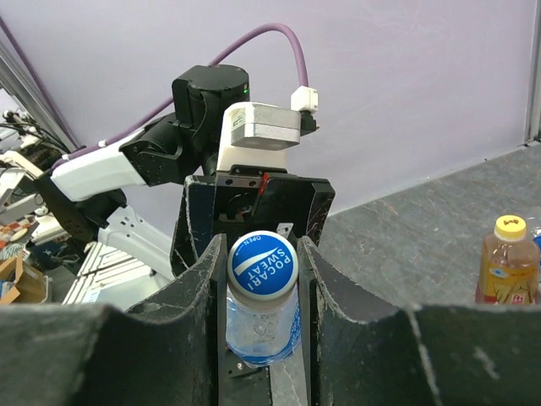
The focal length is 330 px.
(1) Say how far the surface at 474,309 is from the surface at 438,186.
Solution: 80.8 centimeters
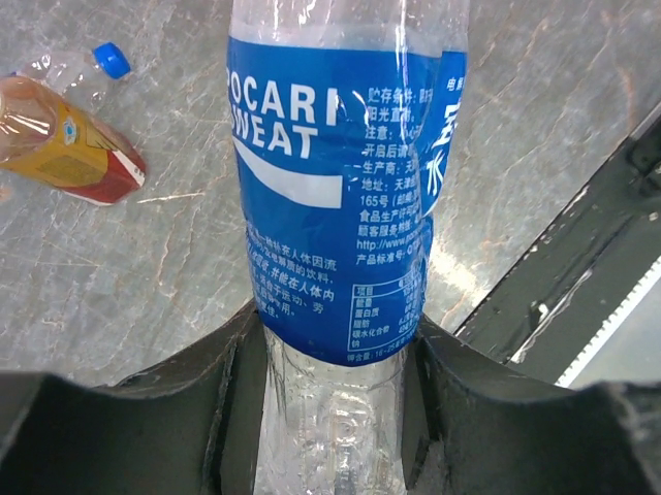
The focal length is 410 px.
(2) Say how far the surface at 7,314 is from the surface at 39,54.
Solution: 26.9 centimeters
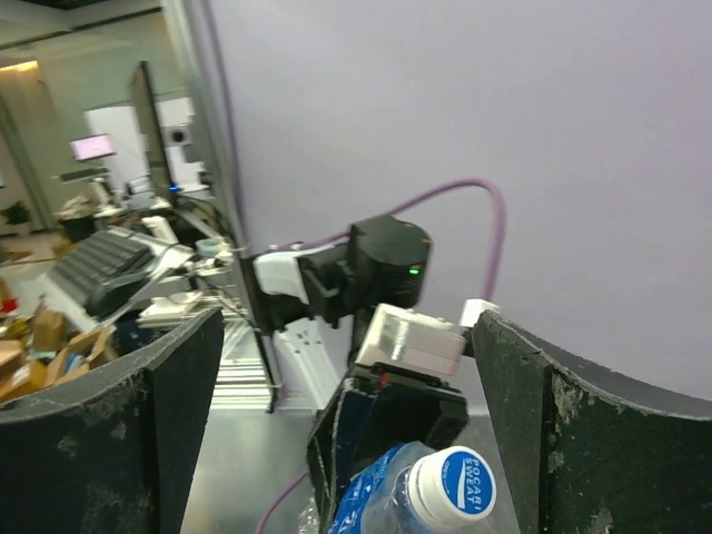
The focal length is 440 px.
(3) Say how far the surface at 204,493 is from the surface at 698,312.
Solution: 90.2 centimeters
